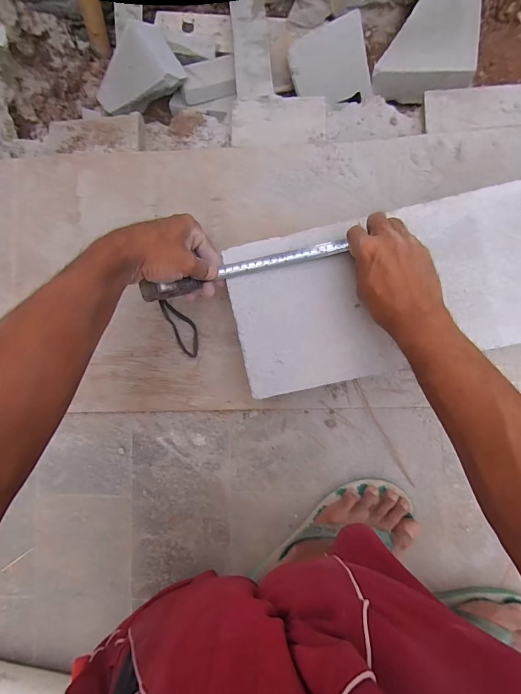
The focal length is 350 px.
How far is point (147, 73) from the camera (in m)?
0.737
